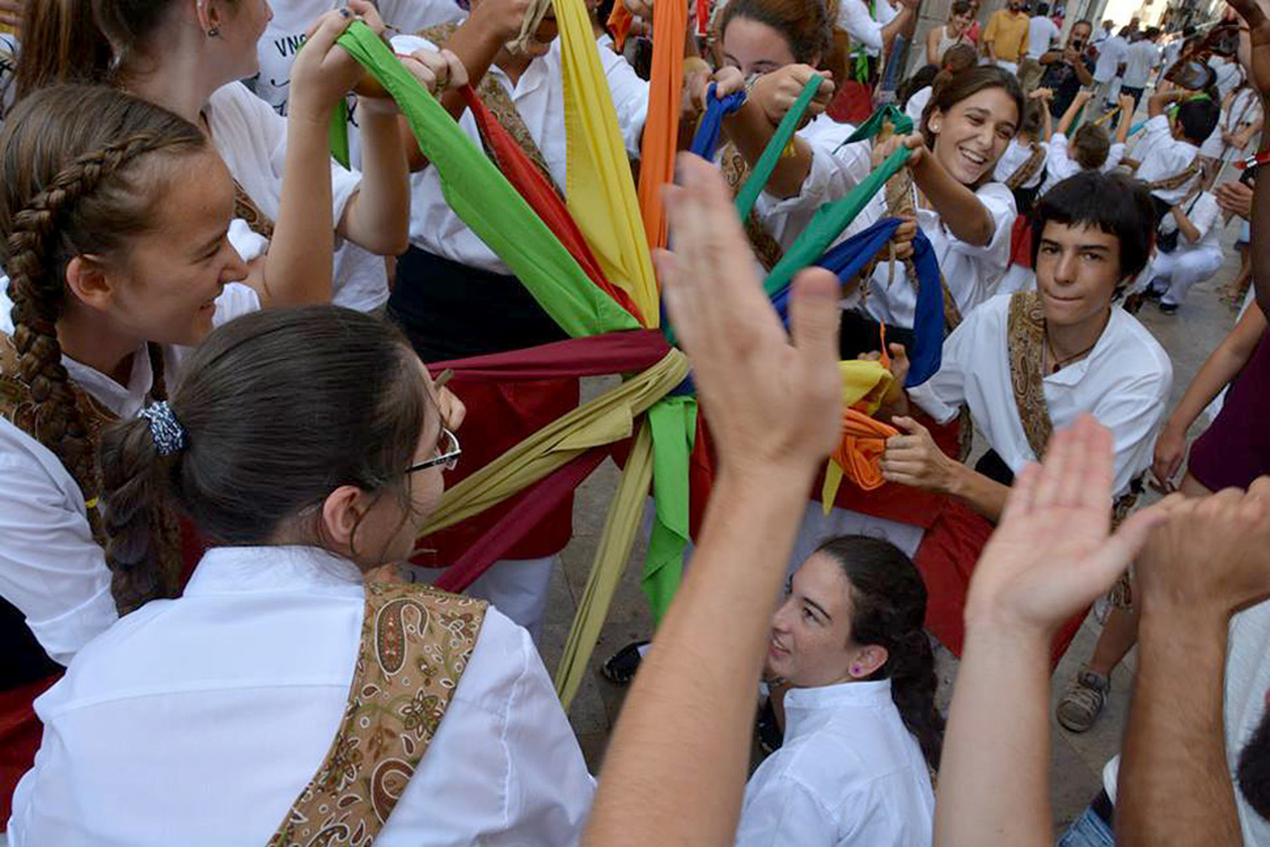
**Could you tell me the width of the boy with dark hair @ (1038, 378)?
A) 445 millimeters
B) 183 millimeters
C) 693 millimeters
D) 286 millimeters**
A) 445 millimeters

